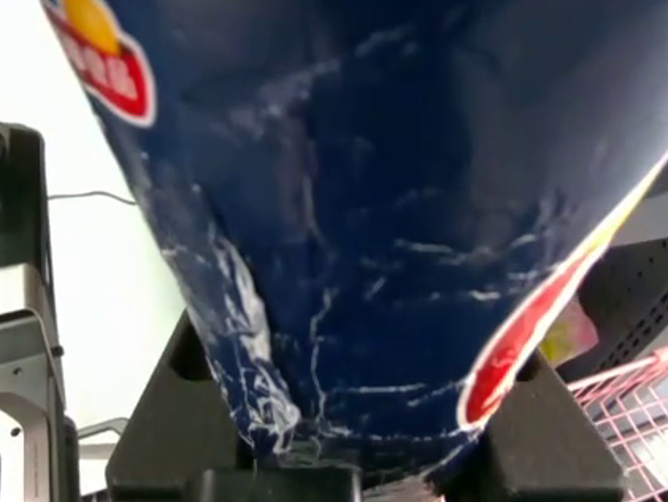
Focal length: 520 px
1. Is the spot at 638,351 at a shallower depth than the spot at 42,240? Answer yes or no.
no
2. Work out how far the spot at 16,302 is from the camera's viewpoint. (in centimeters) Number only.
40.5
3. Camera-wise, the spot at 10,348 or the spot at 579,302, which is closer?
spot at 10,348
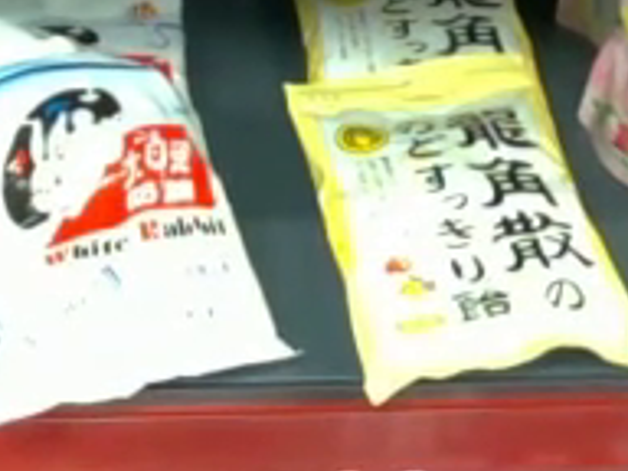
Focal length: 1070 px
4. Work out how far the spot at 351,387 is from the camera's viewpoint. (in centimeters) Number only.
45.1
